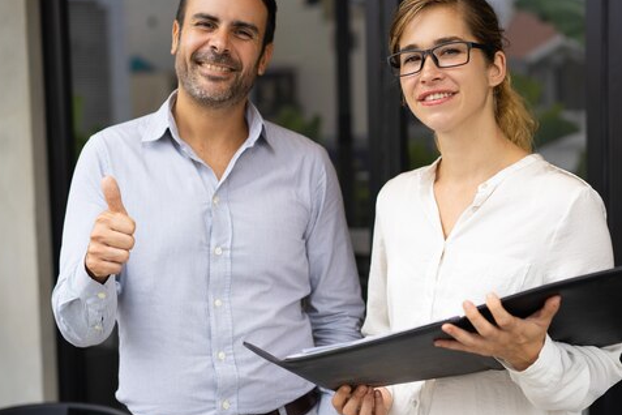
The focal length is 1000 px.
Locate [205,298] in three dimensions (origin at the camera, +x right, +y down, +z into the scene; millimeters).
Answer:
(-225, 193, 2146)

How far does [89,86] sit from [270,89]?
189 centimetres

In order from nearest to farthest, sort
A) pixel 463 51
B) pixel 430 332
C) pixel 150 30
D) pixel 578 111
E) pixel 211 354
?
pixel 430 332 → pixel 463 51 → pixel 211 354 → pixel 578 111 → pixel 150 30

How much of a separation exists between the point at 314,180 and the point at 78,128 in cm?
232

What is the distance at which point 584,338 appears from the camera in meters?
1.66

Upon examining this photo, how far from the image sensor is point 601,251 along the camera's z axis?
1.67 meters

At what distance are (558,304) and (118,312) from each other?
1.07 m

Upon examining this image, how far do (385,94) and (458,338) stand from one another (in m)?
1.48

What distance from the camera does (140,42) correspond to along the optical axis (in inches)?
299

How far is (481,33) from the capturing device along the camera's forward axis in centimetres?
180

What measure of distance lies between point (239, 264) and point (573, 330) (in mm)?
804

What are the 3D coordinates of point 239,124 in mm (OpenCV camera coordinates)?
(-161, -186, 2269)

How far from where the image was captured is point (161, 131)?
2199 mm

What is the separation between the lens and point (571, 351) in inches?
65.3

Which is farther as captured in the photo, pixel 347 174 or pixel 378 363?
pixel 347 174

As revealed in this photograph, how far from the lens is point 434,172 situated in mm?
1937

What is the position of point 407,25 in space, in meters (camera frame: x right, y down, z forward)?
(0.18, -0.33, 1.83)

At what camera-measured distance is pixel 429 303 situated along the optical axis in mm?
1765

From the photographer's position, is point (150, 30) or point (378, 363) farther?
point (150, 30)

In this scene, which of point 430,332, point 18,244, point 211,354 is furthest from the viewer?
point 18,244

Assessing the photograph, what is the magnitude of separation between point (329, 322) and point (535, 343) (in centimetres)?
86

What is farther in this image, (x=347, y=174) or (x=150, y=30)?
(x=150, y=30)

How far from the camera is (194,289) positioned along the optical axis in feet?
7.03
